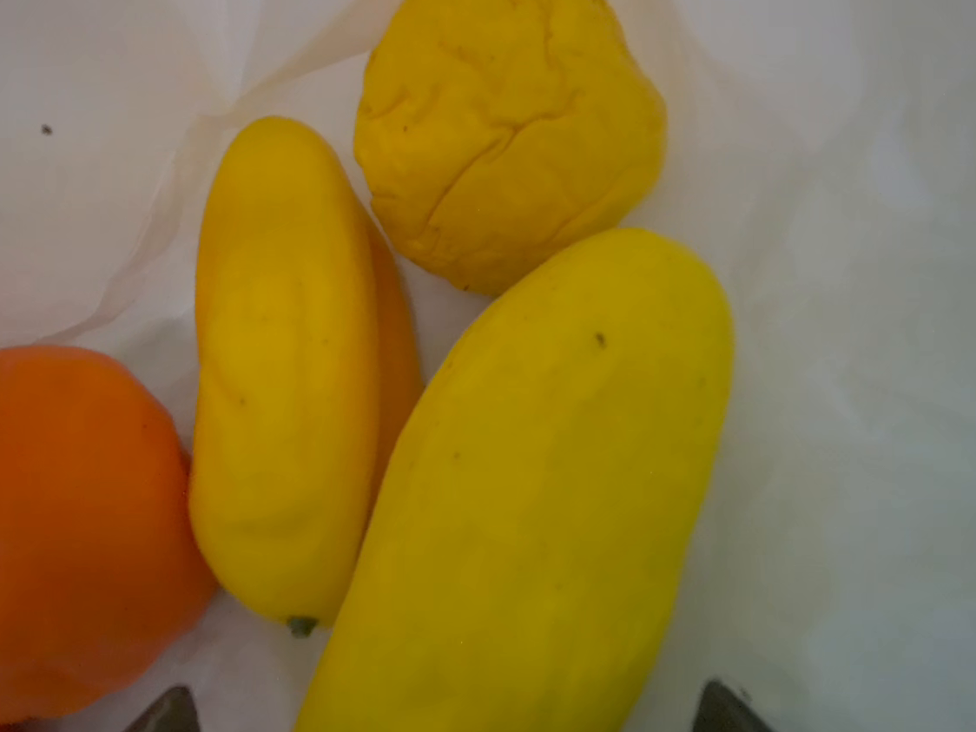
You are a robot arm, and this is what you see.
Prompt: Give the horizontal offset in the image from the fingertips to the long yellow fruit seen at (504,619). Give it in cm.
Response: right by 1.0cm

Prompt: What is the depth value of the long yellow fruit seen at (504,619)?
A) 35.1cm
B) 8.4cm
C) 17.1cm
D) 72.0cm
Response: B

